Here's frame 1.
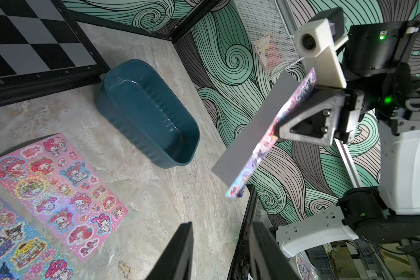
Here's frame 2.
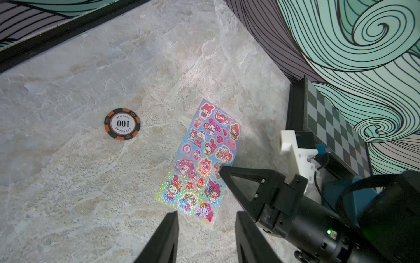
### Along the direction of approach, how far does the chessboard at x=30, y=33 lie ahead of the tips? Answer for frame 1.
23.2 cm in the pointing direction.

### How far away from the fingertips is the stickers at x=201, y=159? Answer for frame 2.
Close to 14.2 cm.

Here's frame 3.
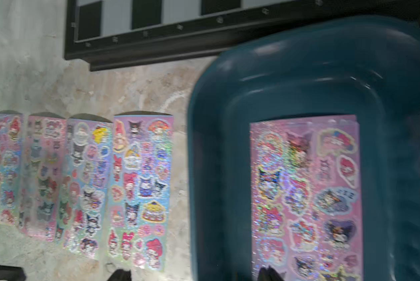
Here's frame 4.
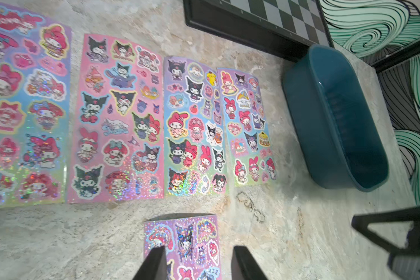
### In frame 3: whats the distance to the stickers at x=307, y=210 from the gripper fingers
About 15.3 cm from the stickers at x=307, y=210.

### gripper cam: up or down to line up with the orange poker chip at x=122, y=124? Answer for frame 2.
The answer is up.

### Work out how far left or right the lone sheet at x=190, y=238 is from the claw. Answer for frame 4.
Approximately 0.9 cm left.

